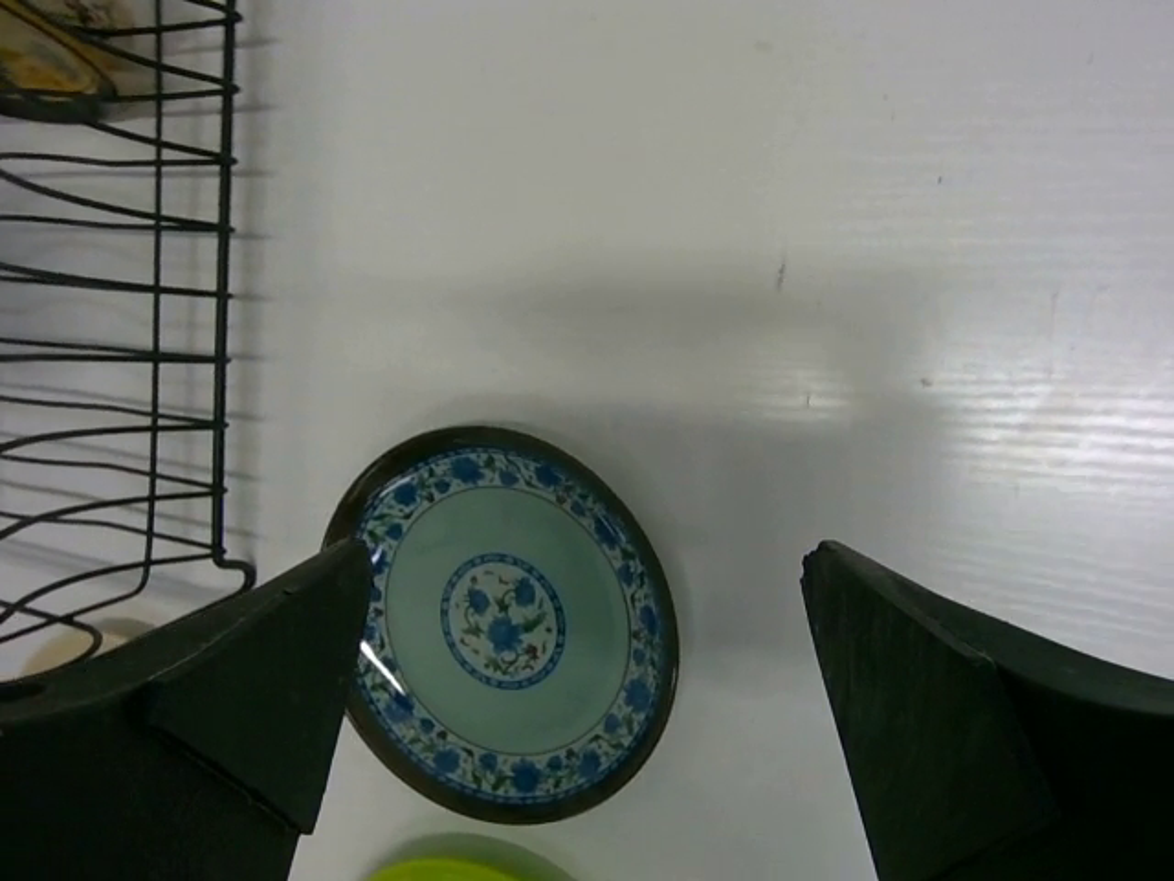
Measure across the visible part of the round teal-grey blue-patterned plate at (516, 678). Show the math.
Physical size ≈ 15.0 cm
Opposite edges: (481, 426), (532, 821)
Size in the image = √((532 − 481)² + (821 − 426)²) = 398 px
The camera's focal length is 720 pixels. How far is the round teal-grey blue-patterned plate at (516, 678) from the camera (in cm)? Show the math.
Distance from the camera = focal length × physical size / size in the image = 720 × 15.0 / 398 = 27.1 cm
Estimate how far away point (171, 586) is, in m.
0.341
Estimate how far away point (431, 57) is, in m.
0.273
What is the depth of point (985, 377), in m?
0.219
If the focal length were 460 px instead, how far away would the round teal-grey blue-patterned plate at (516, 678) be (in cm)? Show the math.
Distance from the camera = focal length × physical size / size in the image = 460 × 15.0 / 398 = 17.3 cm
